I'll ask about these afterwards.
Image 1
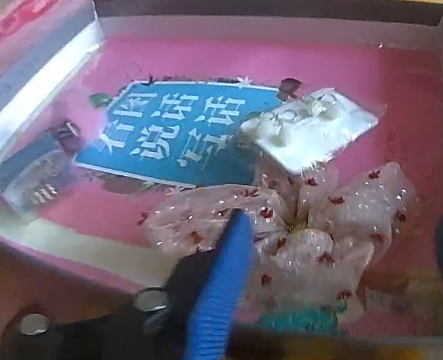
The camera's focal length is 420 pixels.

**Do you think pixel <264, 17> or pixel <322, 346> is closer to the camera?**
Pixel <322, 346>

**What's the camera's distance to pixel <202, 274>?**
9.3 cm

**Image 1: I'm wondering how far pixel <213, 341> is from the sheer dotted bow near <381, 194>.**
10.1 cm

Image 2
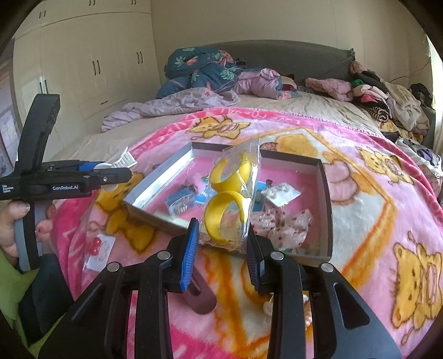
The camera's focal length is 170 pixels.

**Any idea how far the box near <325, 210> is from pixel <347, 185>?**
13.2 cm

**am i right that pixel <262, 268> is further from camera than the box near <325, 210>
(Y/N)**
N

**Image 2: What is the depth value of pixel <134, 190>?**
26.4 cm

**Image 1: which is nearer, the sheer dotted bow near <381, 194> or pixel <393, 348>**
Pixel <393, 348>

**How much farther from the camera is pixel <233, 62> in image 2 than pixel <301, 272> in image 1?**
116.8 cm

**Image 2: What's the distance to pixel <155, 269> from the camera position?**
6.5 cm

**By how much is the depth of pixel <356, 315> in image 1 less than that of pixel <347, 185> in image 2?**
12.5 cm

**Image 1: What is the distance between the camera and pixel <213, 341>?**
8.5 cm

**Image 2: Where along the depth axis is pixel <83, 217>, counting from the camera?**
27.6 cm

